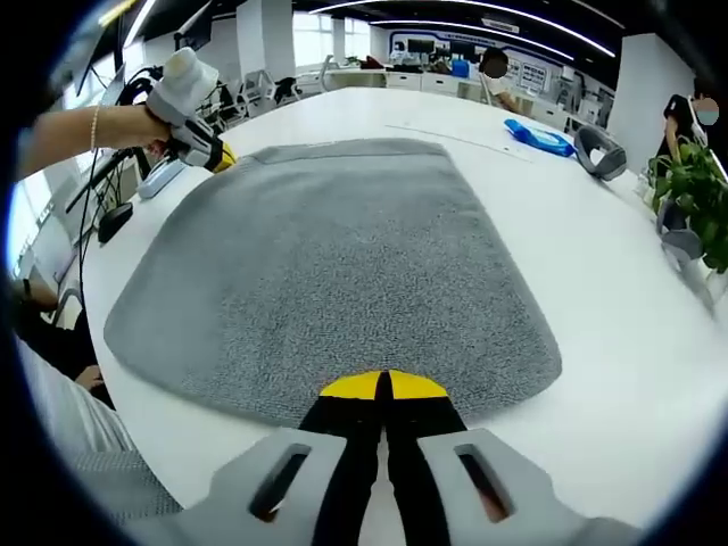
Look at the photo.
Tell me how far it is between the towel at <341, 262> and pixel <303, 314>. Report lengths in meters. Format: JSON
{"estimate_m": 0.05}

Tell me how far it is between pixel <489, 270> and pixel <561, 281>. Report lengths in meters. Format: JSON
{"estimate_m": 0.08}

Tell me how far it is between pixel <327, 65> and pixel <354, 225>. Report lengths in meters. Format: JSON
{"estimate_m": 3.01}

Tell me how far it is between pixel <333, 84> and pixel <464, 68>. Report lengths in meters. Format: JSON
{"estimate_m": 1.75}

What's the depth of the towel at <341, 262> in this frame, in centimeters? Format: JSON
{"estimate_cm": 16}

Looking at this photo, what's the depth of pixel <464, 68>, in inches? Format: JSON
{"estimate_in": 87}

